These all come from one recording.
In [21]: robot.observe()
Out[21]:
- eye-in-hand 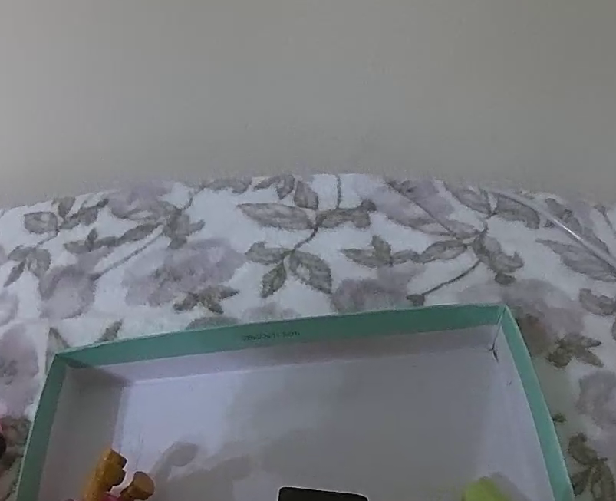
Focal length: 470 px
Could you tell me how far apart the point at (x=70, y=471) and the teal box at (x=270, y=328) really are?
That's roughly 4.8 inches.

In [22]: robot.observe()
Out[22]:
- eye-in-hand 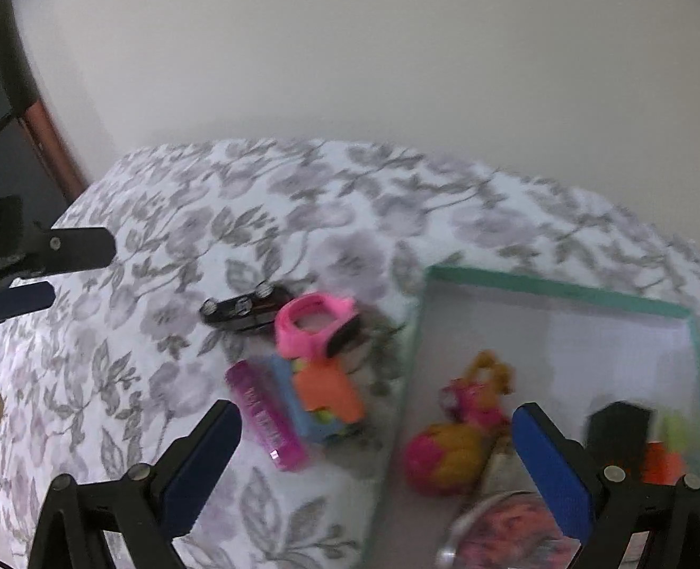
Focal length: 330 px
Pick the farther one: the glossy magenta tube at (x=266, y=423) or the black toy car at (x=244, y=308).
The black toy car lies farther out.

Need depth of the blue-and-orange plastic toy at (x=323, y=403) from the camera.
About 6.9 inches from the camera.

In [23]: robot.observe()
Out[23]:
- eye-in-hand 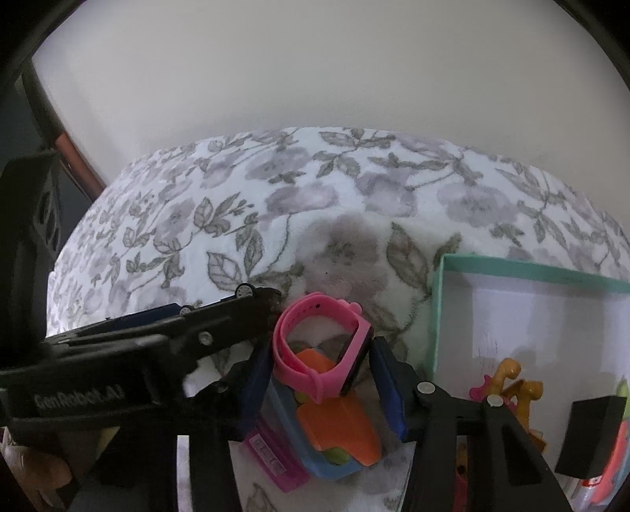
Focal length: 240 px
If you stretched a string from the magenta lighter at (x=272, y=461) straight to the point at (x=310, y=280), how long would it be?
That's roughly 4.6 inches.

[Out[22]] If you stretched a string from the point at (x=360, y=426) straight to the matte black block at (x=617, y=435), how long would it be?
They're about 5.8 inches apart.

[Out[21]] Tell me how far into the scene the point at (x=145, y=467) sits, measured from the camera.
7.5 inches.

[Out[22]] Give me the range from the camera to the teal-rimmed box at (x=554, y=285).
Around 7.4 inches.

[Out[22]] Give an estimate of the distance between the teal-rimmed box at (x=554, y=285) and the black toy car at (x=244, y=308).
Looks like 8.3 inches.

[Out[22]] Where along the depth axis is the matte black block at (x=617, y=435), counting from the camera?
Depth: 4.3 inches.

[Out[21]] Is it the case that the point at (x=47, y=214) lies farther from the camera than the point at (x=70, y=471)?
Yes

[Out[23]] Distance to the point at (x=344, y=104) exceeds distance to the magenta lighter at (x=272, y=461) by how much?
Just about 6.1 inches.

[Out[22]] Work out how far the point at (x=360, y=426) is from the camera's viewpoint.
Somewhere near 7.1 inches.

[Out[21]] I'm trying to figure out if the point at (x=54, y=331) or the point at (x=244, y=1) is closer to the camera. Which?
The point at (x=54, y=331) is nearer the lens.

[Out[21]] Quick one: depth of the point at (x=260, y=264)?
The point at (x=260, y=264) sits about 11.5 inches away.

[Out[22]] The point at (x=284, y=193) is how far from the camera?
It's roughly 13.3 inches from the lens.

